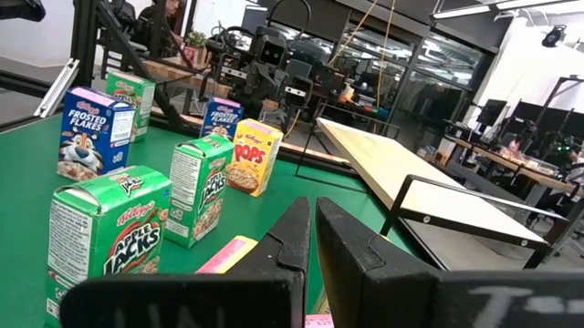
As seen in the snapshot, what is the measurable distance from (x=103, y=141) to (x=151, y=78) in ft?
1.273

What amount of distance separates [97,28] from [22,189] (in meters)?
0.422

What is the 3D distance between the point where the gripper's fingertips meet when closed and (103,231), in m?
0.169

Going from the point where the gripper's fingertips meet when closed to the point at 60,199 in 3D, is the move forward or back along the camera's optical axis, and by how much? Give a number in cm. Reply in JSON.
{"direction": "forward", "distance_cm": 8.2}

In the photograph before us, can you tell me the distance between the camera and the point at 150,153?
0.587 m

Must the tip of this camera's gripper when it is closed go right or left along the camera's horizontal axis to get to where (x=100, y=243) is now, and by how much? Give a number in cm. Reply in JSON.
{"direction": "left", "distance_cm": 14.1}

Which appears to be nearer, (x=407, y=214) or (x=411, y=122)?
(x=407, y=214)

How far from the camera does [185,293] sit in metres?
0.034

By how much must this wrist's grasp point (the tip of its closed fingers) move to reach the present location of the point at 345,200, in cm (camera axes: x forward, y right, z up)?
(53.9, 10.9, -6.7)

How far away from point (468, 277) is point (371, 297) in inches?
0.87

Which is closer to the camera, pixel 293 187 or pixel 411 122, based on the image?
pixel 293 187

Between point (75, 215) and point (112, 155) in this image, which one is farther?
point (112, 155)

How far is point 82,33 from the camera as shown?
0.622 metres

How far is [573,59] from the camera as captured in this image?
3411 millimetres

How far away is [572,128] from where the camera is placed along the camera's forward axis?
9.406 ft

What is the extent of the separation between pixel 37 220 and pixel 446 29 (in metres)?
4.466

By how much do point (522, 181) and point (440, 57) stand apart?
1.962m

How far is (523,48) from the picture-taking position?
11.977 feet

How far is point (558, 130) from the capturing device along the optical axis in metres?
2.886

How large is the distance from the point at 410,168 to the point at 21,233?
1.815 feet

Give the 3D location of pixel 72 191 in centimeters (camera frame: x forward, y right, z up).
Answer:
(19.7, -14.6, -2.0)

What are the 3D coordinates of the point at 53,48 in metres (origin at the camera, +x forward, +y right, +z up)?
(2.353, -1.902, 0.907)

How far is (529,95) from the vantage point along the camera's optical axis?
11.868ft

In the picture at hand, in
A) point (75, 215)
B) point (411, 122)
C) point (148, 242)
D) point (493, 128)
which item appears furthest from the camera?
point (411, 122)

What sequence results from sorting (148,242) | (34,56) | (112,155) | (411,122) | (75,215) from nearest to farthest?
(75,215)
(148,242)
(112,155)
(34,56)
(411,122)

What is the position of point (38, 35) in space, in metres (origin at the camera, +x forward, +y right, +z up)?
(2.256, -1.934, 0.974)

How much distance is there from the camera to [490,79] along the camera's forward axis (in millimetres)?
3901
